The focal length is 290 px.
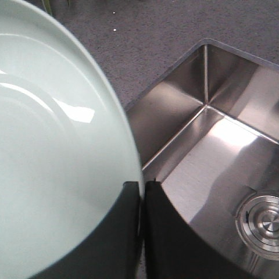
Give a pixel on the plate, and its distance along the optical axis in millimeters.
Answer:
(26, 145), 165 millimeters

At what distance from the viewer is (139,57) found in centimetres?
60.3

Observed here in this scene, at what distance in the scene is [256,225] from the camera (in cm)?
54.4

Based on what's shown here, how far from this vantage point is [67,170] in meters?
0.160

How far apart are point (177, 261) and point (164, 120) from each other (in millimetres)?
574

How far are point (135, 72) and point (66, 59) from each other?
1.416 feet

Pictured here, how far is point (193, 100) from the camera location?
2.220 feet

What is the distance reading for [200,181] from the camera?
61.4cm

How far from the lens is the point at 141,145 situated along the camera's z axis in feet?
2.018

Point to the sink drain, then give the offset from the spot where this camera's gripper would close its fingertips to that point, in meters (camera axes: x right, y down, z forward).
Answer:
(271, 224), offset (0.242, 0.130, 0.417)

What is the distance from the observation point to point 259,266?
506 millimetres

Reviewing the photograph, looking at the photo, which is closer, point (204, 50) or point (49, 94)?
point (49, 94)

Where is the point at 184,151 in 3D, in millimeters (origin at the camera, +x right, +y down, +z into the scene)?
(104, 27, 661)

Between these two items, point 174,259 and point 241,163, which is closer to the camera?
point 174,259

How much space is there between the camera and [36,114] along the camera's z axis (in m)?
0.163

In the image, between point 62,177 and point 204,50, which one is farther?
point 204,50

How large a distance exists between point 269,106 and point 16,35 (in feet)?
1.730

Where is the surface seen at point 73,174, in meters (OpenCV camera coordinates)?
(-0.036, 0.019, 0.159)

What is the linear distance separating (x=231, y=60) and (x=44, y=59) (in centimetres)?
48.5
